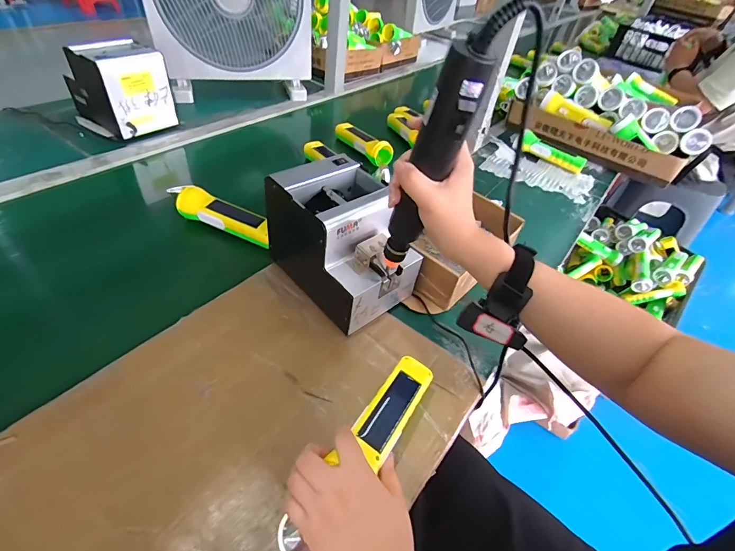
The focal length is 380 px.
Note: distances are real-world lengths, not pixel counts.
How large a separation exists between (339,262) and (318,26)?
985 millimetres

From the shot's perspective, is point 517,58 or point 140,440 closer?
point 140,440

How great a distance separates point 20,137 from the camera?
739mm

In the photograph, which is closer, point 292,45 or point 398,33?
point 292,45

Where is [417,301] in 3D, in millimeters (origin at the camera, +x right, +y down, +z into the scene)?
(71, 38, 547)

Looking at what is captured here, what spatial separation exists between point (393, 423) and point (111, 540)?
0.849ft

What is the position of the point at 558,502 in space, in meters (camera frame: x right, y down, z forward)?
(0.502, 0.598, 1.001)

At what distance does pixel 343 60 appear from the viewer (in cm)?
101.7

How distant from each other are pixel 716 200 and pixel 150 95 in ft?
6.46

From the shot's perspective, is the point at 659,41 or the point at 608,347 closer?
the point at 608,347

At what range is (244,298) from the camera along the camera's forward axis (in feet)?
1.68

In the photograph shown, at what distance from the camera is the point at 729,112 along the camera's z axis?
1.26 metres

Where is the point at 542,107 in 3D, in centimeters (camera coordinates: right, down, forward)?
(43.8, -42.1, 95.3)

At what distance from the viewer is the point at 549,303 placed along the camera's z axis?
15.07 inches

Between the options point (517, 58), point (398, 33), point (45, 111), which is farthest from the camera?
point (517, 58)

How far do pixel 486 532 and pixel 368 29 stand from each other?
1.36m

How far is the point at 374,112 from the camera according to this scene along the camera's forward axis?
1.32 metres

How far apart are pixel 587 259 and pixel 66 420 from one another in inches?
54.46

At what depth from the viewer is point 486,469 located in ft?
1.63

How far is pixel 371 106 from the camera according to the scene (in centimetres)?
129.6

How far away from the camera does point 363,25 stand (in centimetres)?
123.4

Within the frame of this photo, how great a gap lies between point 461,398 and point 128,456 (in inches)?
13.69

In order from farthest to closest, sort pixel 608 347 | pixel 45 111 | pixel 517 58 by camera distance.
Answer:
pixel 517 58, pixel 45 111, pixel 608 347
